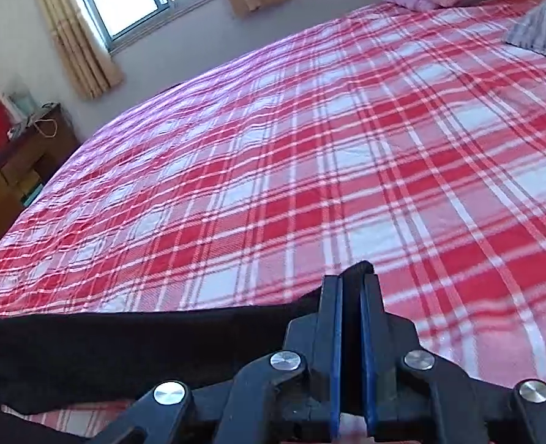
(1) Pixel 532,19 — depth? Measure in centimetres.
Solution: Around 44.4 cm.
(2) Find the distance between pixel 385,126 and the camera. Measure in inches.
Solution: Around 18.7 in.
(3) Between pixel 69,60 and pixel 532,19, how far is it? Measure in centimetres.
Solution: Around 263.4 cm.
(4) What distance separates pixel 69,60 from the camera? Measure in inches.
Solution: Around 84.5 in.
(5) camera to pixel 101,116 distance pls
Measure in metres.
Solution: Around 2.500 m.
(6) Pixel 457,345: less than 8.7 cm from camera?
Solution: No.
